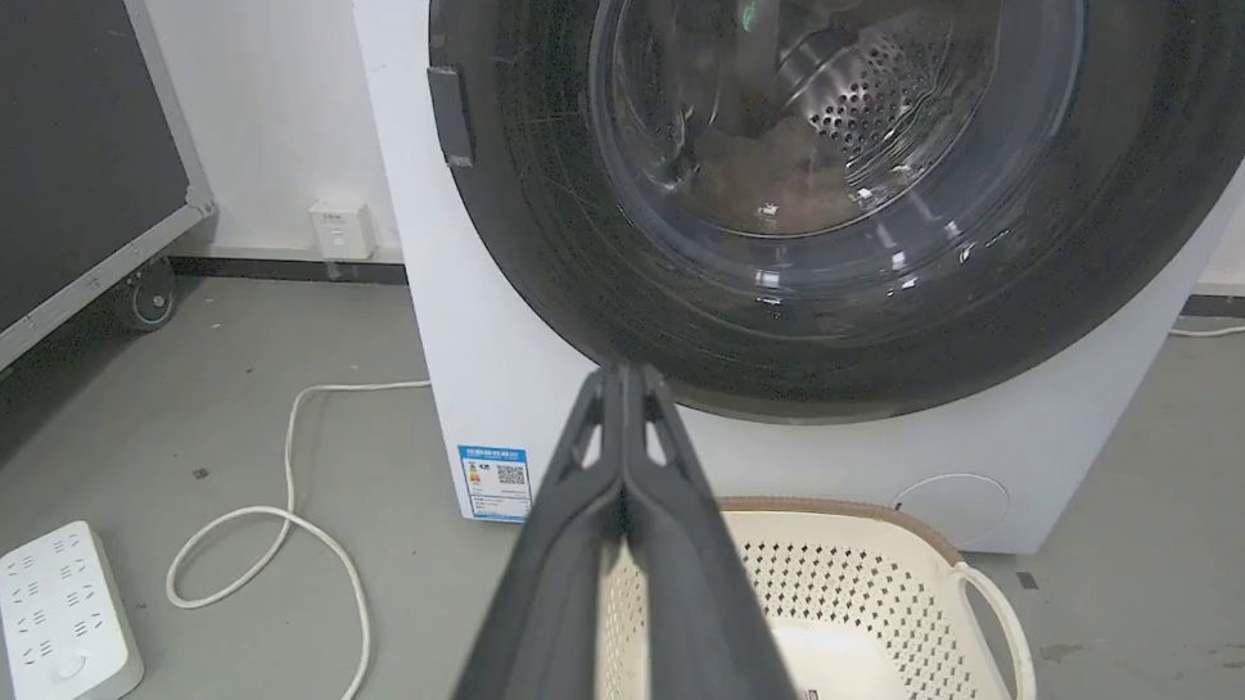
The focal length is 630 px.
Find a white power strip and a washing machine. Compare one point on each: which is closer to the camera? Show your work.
White power strip: pixel (73, 658), depth ~ 56.5 cm
Washing machine: pixel (821, 144), depth ~ 45.8 cm
Compare the depths: 45.8 < 56.5
Closer to the camera: washing machine
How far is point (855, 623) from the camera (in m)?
0.599
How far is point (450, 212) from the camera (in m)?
0.474
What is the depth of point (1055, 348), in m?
0.451
